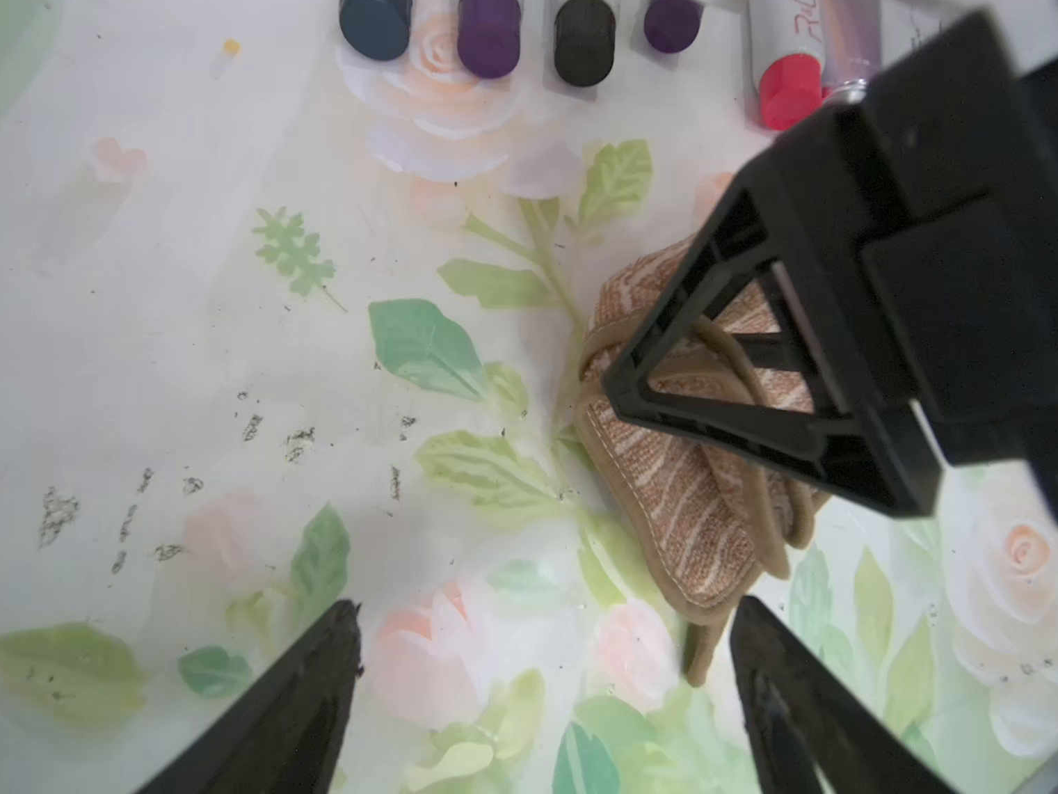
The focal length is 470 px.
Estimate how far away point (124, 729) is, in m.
0.139
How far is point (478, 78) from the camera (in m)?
0.202
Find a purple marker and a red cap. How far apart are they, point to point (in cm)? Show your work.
Purple marker: at (670, 38), depth ≈ 22.1 cm
Red cap: at (790, 82), depth ≈ 22.2 cm
Gap across the image ≈ 6.1 cm
Depth gap = 22.2 − 22.1 = 0.1 cm
Total distance = √(gap across the image² + depth gap²) = √(6.1² + 0.1²) = 6.1 cm
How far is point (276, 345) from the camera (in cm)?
16.6
